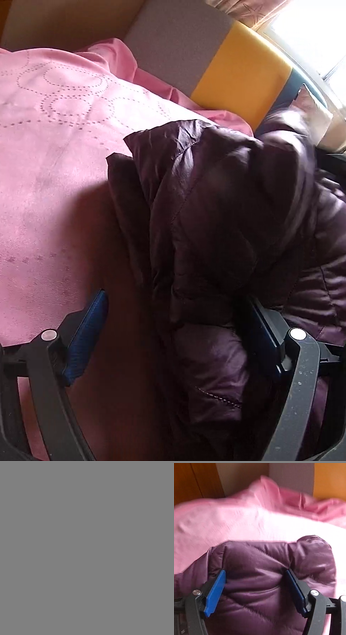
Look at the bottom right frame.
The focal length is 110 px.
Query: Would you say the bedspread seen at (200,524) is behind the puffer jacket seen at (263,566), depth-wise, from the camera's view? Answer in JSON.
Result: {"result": true}
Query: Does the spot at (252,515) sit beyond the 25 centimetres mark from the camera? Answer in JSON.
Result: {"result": true}
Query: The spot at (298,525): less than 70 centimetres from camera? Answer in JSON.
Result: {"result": true}
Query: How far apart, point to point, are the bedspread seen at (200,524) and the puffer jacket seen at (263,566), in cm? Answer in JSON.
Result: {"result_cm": 39.9}
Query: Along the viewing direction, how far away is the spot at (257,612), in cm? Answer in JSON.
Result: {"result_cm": 9.5}
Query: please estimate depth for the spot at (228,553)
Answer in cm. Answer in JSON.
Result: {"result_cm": 11.6}
